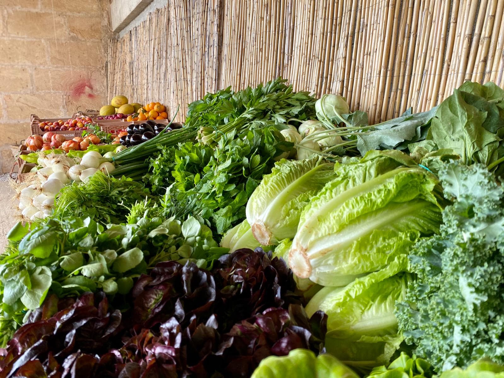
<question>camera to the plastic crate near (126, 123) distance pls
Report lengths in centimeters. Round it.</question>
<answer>274 centimeters</answer>
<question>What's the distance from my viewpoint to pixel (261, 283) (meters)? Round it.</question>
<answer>0.73 meters</answer>
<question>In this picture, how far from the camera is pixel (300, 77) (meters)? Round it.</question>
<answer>1.64 meters</answer>
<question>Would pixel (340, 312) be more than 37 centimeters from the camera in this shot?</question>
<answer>Yes</answer>
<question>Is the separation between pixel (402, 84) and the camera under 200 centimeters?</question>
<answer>Yes</answer>
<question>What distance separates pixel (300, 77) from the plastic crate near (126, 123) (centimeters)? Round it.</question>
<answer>147 centimeters</answer>
